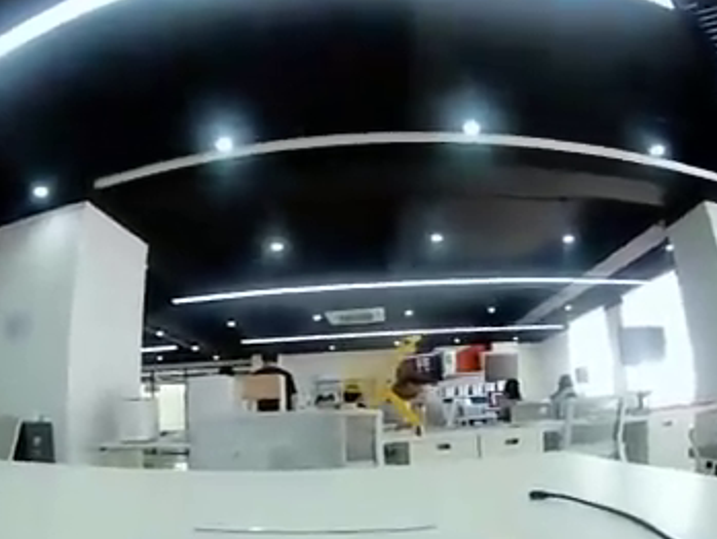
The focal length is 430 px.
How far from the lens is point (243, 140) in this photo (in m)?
3.08

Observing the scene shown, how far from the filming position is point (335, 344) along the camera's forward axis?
18.674ft

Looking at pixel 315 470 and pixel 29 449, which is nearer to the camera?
pixel 315 470

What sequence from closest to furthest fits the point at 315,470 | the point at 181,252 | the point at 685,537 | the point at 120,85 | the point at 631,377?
the point at 685,537, the point at 315,470, the point at 120,85, the point at 181,252, the point at 631,377

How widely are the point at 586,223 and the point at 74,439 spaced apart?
528.1 cm

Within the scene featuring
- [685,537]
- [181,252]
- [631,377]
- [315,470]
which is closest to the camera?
[685,537]

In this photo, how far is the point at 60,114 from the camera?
235.5cm

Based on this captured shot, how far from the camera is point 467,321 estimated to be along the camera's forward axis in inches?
226.43

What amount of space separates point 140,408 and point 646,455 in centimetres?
333.4

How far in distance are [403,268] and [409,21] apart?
12.085 ft

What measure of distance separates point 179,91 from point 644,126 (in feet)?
11.13

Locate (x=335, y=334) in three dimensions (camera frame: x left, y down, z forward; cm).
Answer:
(28.9, 83.1, 552.8)

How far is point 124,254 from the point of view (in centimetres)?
335.8

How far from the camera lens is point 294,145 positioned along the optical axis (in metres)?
2.87

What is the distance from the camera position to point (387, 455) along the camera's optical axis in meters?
2.52

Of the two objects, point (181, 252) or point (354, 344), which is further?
point (354, 344)

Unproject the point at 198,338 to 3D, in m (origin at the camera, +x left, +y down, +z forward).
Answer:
(2.061, 0.839, 5.275)

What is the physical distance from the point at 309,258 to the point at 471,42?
3.35 metres

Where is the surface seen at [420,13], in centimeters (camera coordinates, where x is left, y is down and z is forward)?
(-35.7, -146.0, 212.3)

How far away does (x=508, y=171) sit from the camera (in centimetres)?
360.0

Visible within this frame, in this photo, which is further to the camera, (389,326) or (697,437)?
(389,326)

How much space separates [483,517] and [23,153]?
12.066 ft

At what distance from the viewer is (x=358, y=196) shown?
3946mm
